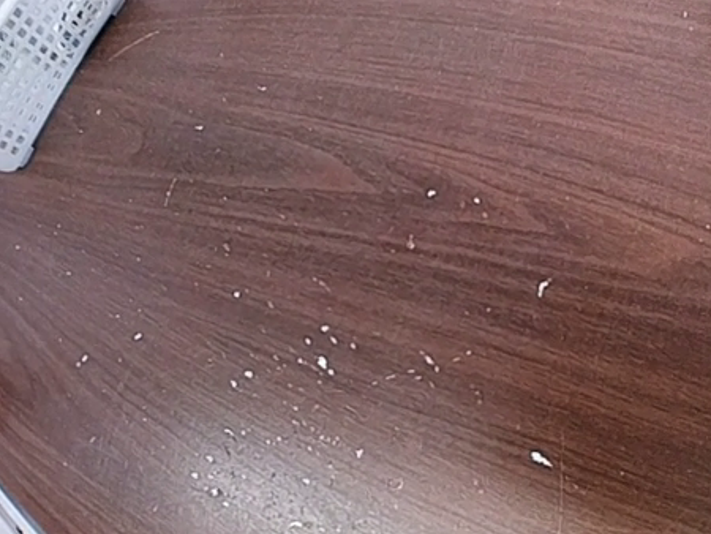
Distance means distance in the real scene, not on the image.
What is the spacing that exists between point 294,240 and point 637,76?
184 mm

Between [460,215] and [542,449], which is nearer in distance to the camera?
[542,449]

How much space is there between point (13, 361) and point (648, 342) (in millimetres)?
401

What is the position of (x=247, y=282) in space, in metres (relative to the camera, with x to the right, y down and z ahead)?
(-0.055, 0.007, 0.268)

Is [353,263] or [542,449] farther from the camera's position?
[353,263]

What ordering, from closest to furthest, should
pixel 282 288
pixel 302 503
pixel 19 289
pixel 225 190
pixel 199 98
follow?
pixel 302 503
pixel 282 288
pixel 225 190
pixel 199 98
pixel 19 289

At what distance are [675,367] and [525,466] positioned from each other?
7.1cm

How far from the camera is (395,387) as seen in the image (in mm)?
222

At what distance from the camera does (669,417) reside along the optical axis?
17.5cm

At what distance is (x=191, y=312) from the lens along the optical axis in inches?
10.93

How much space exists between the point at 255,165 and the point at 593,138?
175 mm

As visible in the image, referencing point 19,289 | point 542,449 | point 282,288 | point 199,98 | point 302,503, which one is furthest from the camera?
point 19,289

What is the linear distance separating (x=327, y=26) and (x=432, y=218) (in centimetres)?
14.6

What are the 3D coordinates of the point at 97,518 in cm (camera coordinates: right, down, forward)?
(-15.4, 14.8, 26.9)

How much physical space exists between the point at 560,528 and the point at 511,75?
203 millimetres

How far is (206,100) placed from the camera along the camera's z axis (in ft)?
1.05

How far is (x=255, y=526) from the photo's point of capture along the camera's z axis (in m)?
0.23

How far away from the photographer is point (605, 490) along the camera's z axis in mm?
177

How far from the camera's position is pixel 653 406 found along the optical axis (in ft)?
0.58

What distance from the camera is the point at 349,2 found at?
298 millimetres

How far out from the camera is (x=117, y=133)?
1.157 ft

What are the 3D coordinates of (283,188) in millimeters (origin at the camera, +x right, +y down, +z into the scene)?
(-37, -41, 275)

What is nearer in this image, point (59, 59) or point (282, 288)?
point (282, 288)
